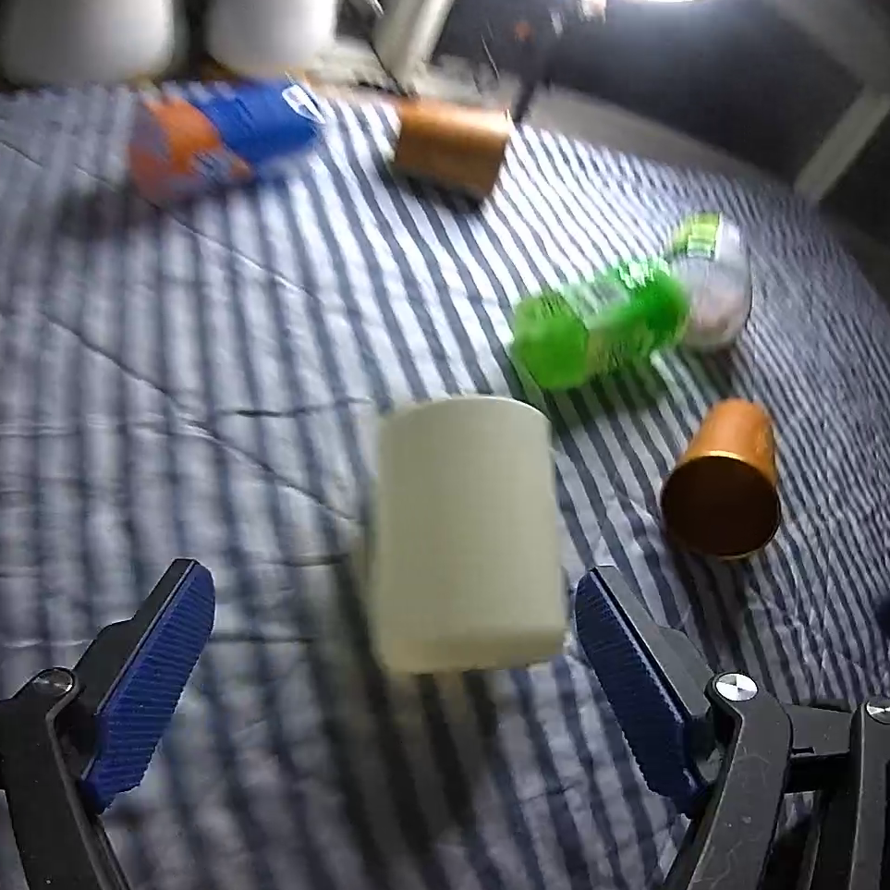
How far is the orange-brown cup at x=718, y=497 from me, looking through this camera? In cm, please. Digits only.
31.6

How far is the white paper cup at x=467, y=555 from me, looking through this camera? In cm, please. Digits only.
18.6

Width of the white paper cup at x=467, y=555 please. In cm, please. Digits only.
6.9

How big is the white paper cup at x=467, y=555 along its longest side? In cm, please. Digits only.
9.8

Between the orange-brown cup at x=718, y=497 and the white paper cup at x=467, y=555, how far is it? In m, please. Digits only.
0.222

